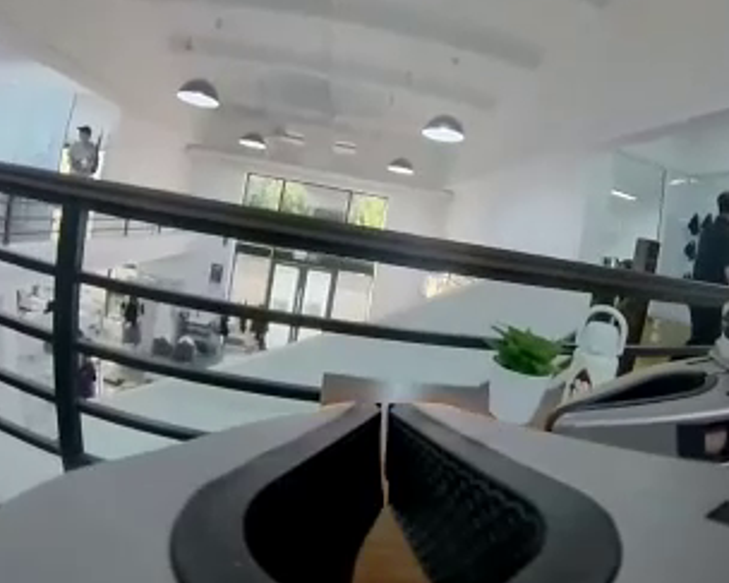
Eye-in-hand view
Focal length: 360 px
Query: Give the range difference of the surface at column 236, row 27 relative to the surface at column 77, row 356. Use meters.
Result: by 3.19 m
Query: Figure out whether the surface at column 346, row 205 or the surface at column 444, row 75 is nearer the camera.
Result: Looks like the surface at column 444, row 75.
Query: For the surface at column 615, row 116 and the surface at column 550, row 46, whose distance to the camera is larger?
Result: The surface at column 550, row 46 is the farther one.
Query: Looking at this photo, what's the depth of the surface at column 262, row 51? Use meters.
Result: Around 4.50 m.
